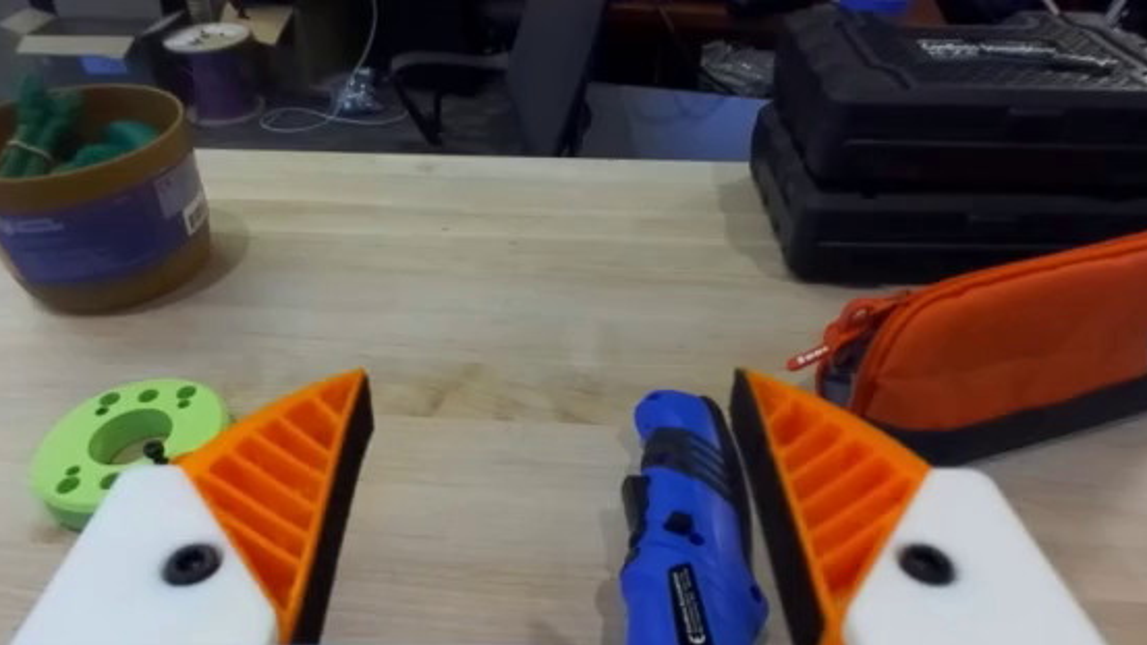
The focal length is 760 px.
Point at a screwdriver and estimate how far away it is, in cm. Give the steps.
Position in the image: (693, 561)
Edge pixels: (621, 568), (751, 568)
Size in the image = 751 - 621 = 130 px
Actual size ≈ 5.0 cm
Distance = focal length * actual size / size in the image = 760 * 5.0 / 130 = 29.2 cm
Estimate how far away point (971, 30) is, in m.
0.505
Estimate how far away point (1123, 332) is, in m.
0.358
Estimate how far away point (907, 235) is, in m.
0.469
